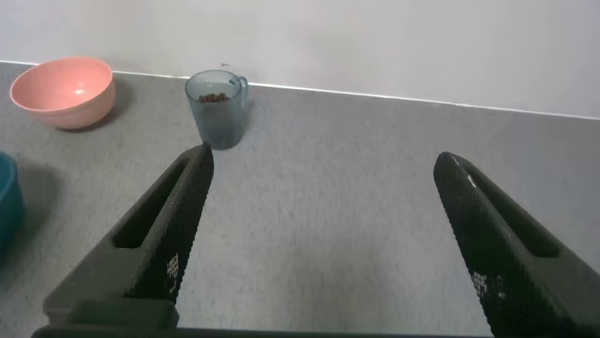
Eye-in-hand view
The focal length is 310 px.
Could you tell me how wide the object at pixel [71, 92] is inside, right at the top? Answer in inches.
Approx. 5.4in
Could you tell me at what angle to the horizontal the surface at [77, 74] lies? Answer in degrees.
Approx. 58°
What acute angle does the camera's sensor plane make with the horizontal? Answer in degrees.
Approx. 39°
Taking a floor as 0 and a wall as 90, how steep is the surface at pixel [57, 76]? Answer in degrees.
Approx. 59°
